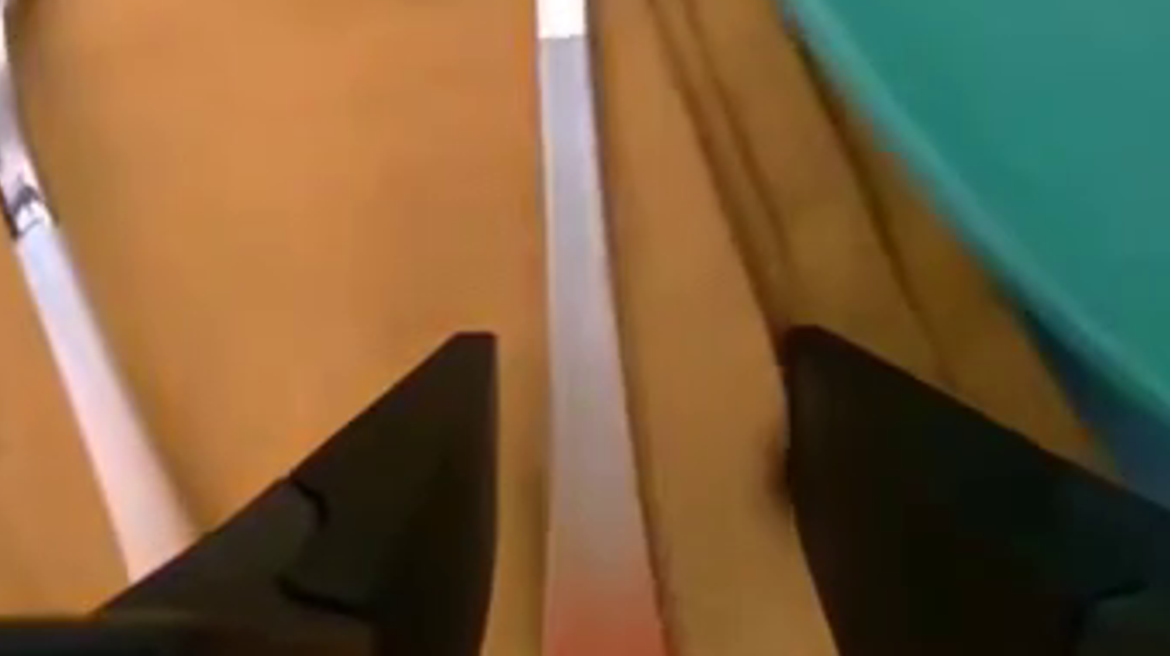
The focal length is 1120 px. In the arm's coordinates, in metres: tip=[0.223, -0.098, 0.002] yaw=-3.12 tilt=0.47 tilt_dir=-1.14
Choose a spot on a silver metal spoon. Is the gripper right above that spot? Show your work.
Silver metal spoon: pixel (567, 63)
Spot straight below the gripper: (625, 365)
Error right in the picture: about -0.005 m
Error up in the picture: about 0.030 m
Picture right, in the arm's axes = (cos(yaw), sin(yaw)) = (cos(-3.12), sin(-3.12)) = (-1.000, -0.022)
Picture up, in the arm's axes = (-sin(yaw), cos(yaw)) = (0.022, -1.000)
Move = error right * picture right + error up * picture up = -0.005 * (-1.000, -0.022) + 0.030 * (0.022, -1.000) = (0.006, -0.030) m
Target = tip + move = (0.223, -0.098) + (0.006, -0.030) = (0.229, -0.128) m
Length of the move = sqrt(0.006^2 + (-0.030)^2) = 0.031 m
Lined up (within 0.02 m)? 0.031 >= 0.02, so no
